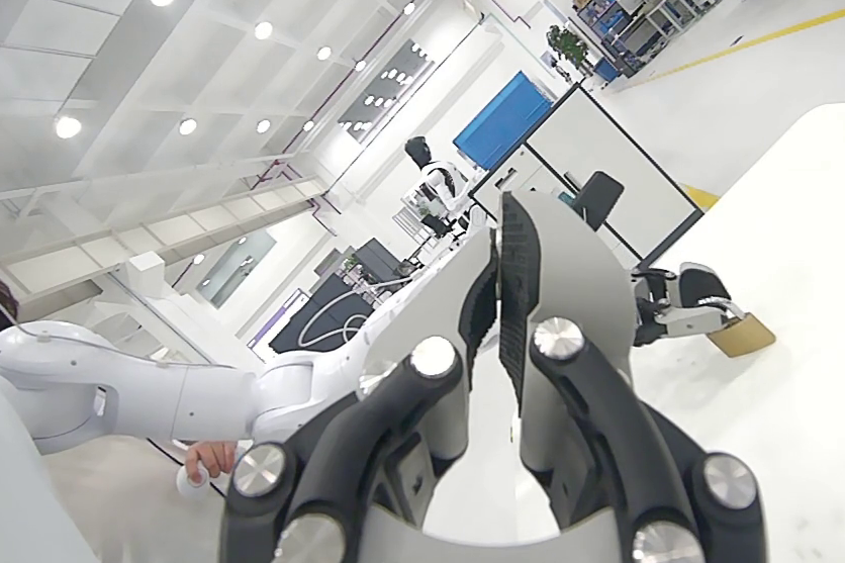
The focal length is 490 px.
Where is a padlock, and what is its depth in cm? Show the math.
Position in the image: (742, 336)
Edge pixels: (720, 349), (766, 326)
Span in the image = √((766 − 720)² + (349 − 326)²) = 51 px
True span ≈ 4.0 cm
Distance from the camera = focal length × true span ÷ span in the image = 490 × 4.0 ÷ 51 = 38.4 cm
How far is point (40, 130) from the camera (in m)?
3.234
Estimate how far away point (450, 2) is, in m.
5.681
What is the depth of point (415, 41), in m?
5.713
